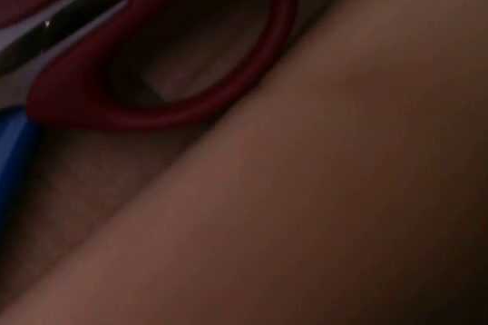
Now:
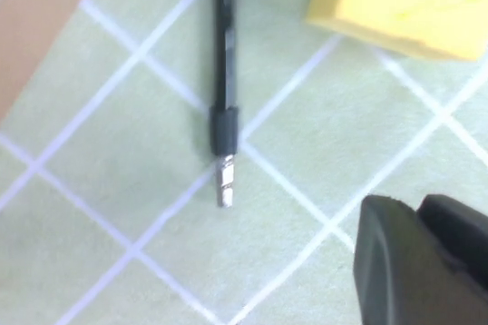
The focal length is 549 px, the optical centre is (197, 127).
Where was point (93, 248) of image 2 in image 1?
out of view
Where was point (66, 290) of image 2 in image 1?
out of view
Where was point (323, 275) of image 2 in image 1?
out of view
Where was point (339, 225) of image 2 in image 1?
out of view
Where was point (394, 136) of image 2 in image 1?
out of view
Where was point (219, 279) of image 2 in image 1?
out of view
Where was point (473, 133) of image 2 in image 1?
out of view
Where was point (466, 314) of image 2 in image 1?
on the gripper
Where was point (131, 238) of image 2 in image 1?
out of view
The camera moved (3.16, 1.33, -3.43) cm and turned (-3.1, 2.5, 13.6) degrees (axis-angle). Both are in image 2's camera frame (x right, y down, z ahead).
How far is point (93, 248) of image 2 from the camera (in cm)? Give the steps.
Same point in image 1: out of view, so can't triangulate
Estimated depth ≈ 17.7 cm
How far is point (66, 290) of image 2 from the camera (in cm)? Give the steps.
Same point in image 1: out of view, so can't triangulate
Estimated depth ≈ 17.9 cm
